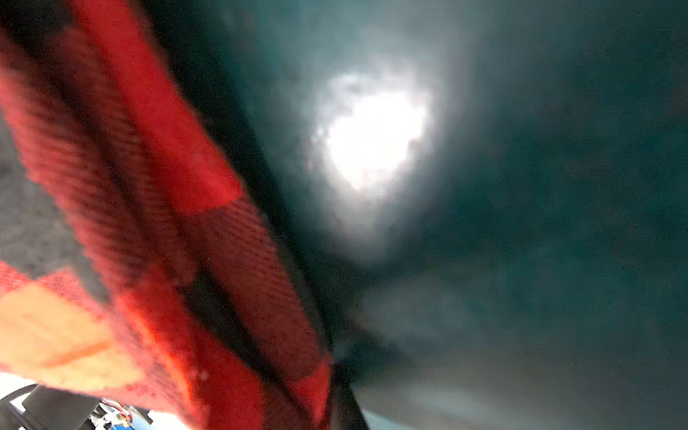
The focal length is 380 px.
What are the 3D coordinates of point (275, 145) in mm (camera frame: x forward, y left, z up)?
(57, 11, 10)

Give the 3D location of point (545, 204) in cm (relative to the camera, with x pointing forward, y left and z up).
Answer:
(4.5, -2.1, 0.1)

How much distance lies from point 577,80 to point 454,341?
0.043 metres

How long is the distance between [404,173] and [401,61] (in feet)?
0.046

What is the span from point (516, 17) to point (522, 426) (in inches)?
2.54

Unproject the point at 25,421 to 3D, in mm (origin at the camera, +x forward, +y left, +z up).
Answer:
(337, 314, -191)

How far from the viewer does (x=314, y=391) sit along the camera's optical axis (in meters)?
0.079

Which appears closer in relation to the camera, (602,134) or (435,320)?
(602,134)

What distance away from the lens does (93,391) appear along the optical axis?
90 millimetres

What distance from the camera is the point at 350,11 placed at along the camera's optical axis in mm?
40

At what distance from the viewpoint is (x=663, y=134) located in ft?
0.119

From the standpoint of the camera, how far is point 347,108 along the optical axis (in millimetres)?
47

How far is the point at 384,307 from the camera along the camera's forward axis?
2.76 inches

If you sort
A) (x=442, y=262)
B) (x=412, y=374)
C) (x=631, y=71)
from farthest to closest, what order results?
(x=412, y=374) > (x=442, y=262) > (x=631, y=71)

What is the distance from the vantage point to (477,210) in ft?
0.161

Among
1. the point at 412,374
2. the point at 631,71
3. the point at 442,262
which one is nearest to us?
the point at 631,71

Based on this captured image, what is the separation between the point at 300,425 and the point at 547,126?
70 mm

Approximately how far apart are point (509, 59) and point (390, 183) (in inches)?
0.79

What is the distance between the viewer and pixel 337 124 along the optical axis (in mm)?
50

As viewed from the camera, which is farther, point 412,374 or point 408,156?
point 412,374

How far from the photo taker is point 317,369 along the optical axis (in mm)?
77
